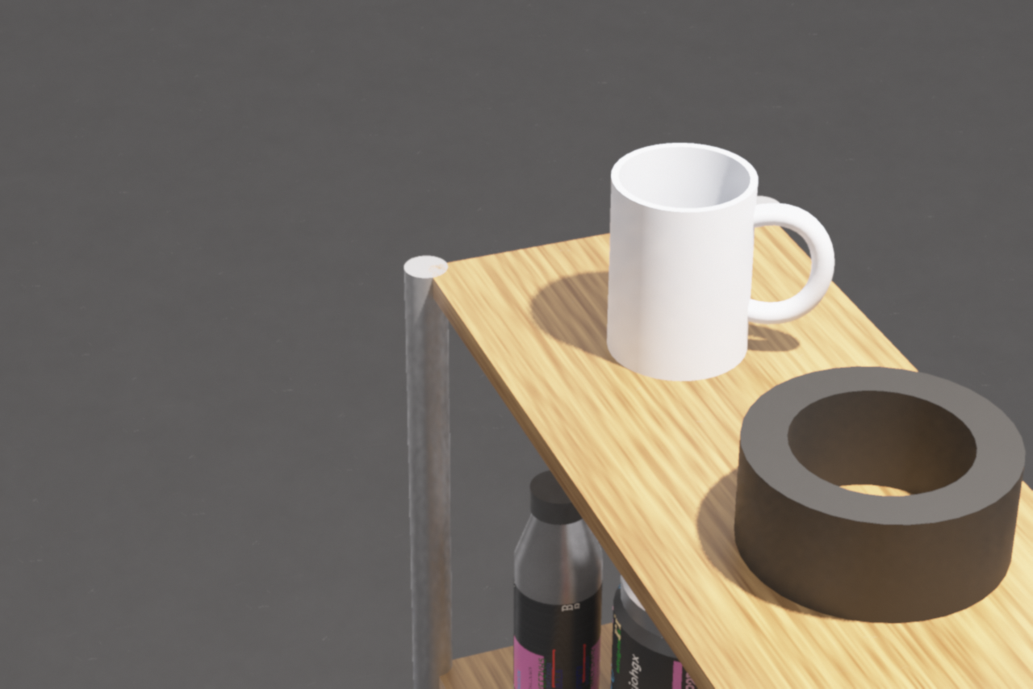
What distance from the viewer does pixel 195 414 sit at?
8.125 feet

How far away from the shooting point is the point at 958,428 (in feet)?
3.332

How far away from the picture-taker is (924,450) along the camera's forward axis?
103.7 centimetres

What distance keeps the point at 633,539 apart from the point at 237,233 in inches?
71.54

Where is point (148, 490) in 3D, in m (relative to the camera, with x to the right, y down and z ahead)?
(-0.351, 0.140, 2.363)

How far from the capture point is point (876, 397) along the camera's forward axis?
1032 millimetres

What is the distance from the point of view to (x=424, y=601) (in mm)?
1308

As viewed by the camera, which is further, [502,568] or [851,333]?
[502,568]

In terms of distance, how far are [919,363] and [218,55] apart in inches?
42.90

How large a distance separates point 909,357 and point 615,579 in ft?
1.629

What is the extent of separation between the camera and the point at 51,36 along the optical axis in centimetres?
323.6

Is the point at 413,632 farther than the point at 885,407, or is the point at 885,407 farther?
the point at 413,632

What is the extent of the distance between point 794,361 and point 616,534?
0.528 feet

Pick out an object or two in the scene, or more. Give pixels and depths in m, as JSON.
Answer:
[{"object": "bottle", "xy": [556, 595], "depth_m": 1.249}]

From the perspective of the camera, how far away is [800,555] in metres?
0.974

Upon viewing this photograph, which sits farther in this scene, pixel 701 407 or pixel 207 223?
pixel 207 223

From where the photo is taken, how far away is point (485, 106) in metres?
3.066

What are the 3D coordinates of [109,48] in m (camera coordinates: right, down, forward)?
(-0.527, -0.384, 3.207)
